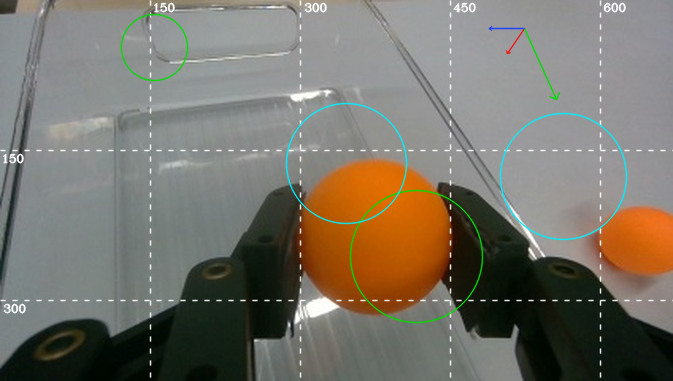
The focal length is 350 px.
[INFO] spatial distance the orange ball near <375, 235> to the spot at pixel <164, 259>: 147 mm
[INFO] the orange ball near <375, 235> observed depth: 69 mm
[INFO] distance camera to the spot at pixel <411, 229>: 70 mm
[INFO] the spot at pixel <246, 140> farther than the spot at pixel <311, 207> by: 146 mm
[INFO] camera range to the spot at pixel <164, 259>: 177 mm
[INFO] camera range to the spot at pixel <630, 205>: 246 mm
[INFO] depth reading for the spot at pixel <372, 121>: 252 mm
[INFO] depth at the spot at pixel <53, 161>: 196 mm
